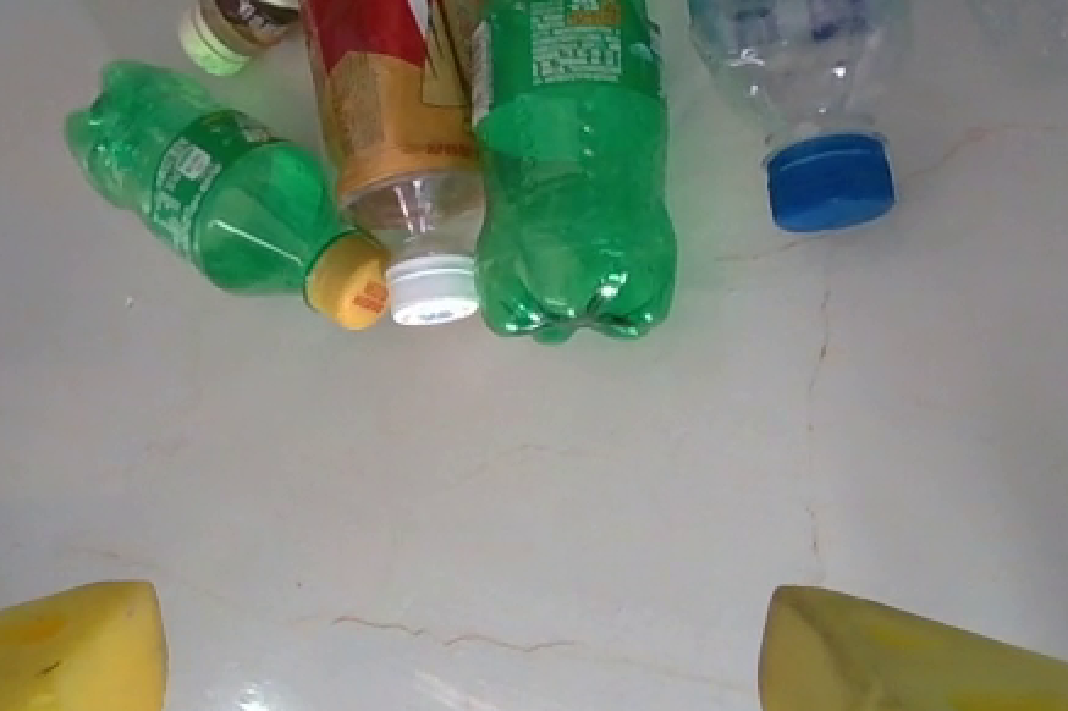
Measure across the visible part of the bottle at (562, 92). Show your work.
Actual span ≈ 5.6 cm
Edge pixels: (474, 94), (660, 91)
Apparent span = √((660 − 474)² + (94 − 91)²) = 186 px
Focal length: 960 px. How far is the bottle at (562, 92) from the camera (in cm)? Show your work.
Distance from the camera = focal length × actual span ÷ apparent span = 960 × 5.6 ÷ 186 = 28.9 cm
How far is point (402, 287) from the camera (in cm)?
31.8
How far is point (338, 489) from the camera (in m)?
0.365
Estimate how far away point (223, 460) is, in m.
0.395
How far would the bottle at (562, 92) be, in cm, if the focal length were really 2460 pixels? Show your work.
Distance from the camera = focal length × actual span ÷ apparent span = 2460 × 5.6 ÷ 186 = 74.1 cm
